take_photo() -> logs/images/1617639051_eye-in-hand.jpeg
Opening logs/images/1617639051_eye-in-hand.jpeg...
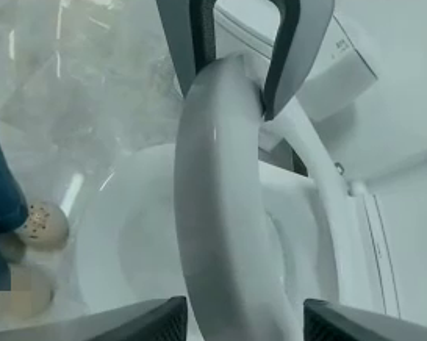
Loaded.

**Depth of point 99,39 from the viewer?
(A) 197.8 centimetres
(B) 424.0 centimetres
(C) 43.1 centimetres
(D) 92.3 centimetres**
(D) 92.3 centimetres

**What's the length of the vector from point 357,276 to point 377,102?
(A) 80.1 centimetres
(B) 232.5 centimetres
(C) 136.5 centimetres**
(A) 80.1 centimetres

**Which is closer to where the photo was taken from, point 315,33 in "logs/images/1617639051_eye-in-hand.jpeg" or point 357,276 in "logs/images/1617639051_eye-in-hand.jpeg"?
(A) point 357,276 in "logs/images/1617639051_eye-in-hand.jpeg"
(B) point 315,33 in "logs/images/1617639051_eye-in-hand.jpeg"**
(B) point 315,33 in "logs/images/1617639051_eye-in-hand.jpeg"

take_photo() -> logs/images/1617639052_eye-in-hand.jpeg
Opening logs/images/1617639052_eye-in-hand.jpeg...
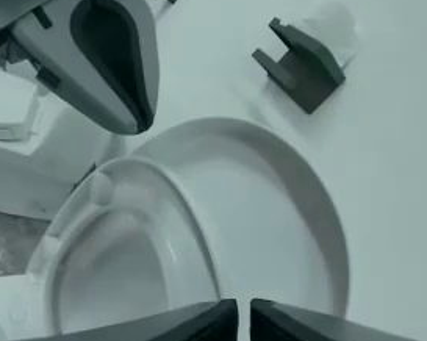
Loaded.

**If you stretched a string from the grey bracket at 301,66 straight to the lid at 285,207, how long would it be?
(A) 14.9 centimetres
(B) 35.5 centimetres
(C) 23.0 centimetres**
(B) 35.5 centimetres

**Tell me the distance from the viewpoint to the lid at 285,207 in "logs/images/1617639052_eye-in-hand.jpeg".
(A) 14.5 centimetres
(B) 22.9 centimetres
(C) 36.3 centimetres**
(B) 22.9 centimetres

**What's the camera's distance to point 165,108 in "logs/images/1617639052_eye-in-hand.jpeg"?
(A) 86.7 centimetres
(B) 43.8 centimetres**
(A) 86.7 centimetres

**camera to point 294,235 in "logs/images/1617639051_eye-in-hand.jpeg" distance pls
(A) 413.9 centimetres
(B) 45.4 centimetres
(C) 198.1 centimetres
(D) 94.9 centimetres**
(B) 45.4 centimetres

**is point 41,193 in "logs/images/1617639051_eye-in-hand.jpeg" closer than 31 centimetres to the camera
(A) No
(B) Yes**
(A) No

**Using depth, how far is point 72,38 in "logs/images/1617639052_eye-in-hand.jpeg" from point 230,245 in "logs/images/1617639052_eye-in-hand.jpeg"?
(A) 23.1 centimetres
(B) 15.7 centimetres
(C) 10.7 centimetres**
(A) 23.1 centimetres

